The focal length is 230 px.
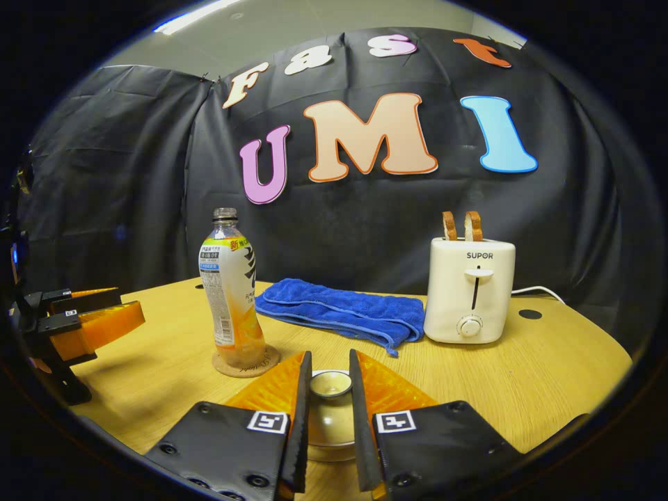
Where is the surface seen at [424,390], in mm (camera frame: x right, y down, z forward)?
(103, 180, 193)

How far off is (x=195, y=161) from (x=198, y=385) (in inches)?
45.16

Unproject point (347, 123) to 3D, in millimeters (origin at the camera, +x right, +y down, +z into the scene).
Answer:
(42, -448, 593)

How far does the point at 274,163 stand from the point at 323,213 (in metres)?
0.28

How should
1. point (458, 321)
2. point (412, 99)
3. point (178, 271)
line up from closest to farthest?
point (458, 321), point (412, 99), point (178, 271)

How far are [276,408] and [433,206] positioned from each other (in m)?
0.59

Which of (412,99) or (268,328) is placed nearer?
(268,328)

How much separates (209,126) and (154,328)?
42.57 inches

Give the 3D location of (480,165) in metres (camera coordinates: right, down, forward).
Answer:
(0.391, -0.260, 0.468)

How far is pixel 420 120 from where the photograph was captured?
51.7 centimetres

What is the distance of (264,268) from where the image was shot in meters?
0.78

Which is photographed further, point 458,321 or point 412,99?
point 412,99

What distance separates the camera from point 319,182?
65.7cm

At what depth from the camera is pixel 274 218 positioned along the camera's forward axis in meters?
0.74

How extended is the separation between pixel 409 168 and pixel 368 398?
60.7 centimetres

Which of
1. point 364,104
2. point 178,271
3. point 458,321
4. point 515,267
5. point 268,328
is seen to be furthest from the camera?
point 178,271

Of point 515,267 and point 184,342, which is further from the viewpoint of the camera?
point 515,267

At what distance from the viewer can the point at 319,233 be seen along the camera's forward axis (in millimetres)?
682

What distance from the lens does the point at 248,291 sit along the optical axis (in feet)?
0.74

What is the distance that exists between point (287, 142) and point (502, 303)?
77.8 cm

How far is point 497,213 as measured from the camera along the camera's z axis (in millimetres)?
456

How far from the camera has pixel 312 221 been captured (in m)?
0.68

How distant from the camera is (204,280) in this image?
207 mm
